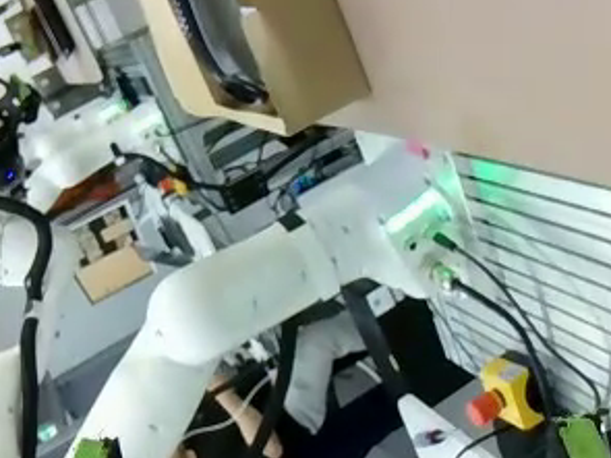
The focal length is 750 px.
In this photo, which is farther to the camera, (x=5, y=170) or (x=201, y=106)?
(x=5, y=170)

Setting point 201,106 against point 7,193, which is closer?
point 201,106

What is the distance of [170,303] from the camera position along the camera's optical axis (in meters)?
0.82

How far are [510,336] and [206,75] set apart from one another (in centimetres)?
51.6

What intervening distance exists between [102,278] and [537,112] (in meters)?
3.32

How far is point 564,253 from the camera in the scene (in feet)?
2.48

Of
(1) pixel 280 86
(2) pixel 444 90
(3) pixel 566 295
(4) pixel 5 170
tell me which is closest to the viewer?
(2) pixel 444 90

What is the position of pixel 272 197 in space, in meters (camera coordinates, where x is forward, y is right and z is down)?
(2.626, -0.115, -0.109)

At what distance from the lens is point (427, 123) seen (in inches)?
22.95

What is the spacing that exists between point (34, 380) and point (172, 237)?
226.4 cm

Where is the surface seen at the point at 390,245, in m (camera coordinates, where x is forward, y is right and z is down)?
(0.911, 0.103, 0.020)

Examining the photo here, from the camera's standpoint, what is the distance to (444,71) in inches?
20.55

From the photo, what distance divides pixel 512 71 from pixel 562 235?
0.34m

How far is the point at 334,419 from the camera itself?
3167 millimetres

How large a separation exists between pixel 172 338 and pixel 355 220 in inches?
10.28

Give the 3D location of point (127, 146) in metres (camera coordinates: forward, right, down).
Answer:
(2.392, -0.575, -0.271)

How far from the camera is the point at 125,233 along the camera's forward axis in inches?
138.22

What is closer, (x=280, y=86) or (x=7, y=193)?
(x=280, y=86)

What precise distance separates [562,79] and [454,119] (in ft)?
0.45

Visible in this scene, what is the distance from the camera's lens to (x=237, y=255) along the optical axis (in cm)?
88.0

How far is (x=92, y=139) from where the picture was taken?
229.3cm

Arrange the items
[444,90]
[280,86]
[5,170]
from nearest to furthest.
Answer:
[444,90], [280,86], [5,170]

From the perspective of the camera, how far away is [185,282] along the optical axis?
831 millimetres
